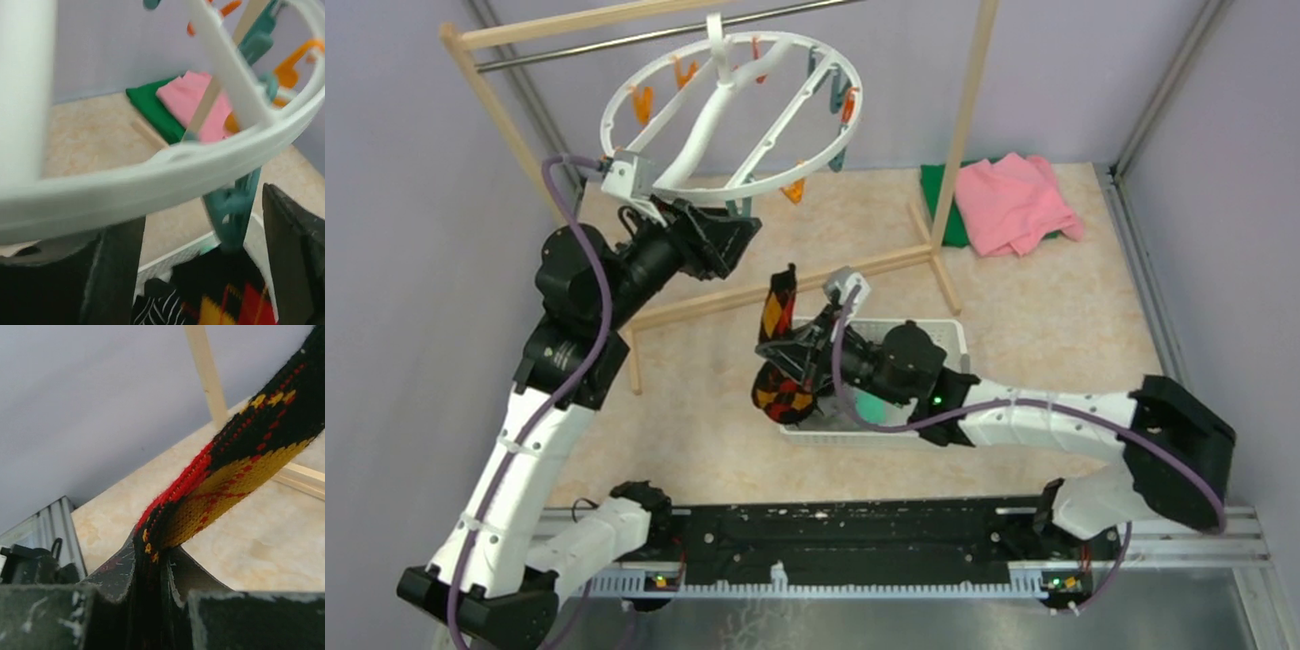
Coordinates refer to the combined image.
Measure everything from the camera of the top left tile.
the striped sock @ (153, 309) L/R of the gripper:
left
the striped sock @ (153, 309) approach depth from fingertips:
3.1 cm
